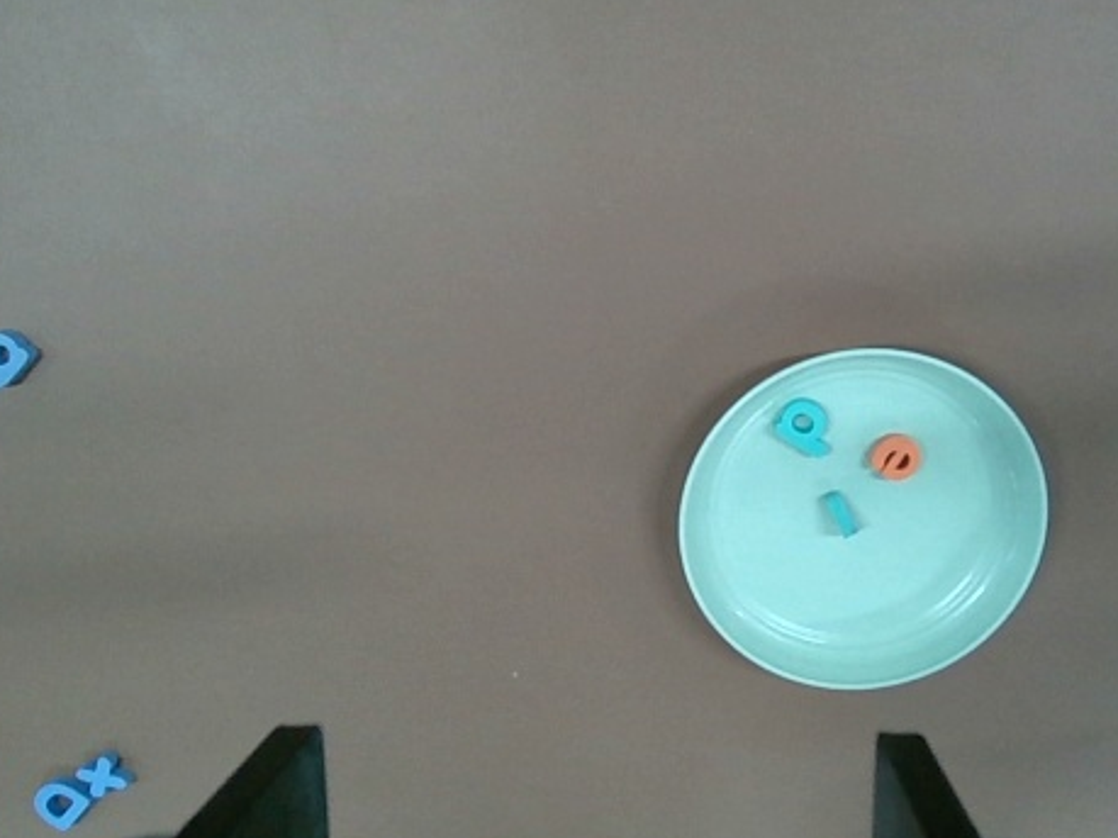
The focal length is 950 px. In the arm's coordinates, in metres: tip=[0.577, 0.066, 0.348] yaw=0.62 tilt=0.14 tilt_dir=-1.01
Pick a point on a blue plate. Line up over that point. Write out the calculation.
Blue plate: at (851, 578)
Where the gripper would land: (649, 353)
Error right in the picture: about 0.113 m
Error up in the picture: about -0.132 m
Picture right, in the arm's axes = (cos(yaw), sin(yaw)) = (cos(0.62), sin(0.62)) = (0.814, 0.581)
Picture up, in the arm's axes = (-sin(yaw), cos(yaw)) = (-0.581, 0.814)
Move = error right * picture right + error up * picture up = 0.113 * (0.814, 0.581) + (-0.132) * (-0.581, 0.814) = (0.169, -0.042) m
Goal = tip + move = (0.577, 0.066) + (0.169, -0.042) = (0.746, 0.024) m
Distance to move = sqrt(0.169^2 + (-0.042)^2) = 0.174 m
Lined up before the move (within 0.02 m)? 0.174 >= 0.02, so no
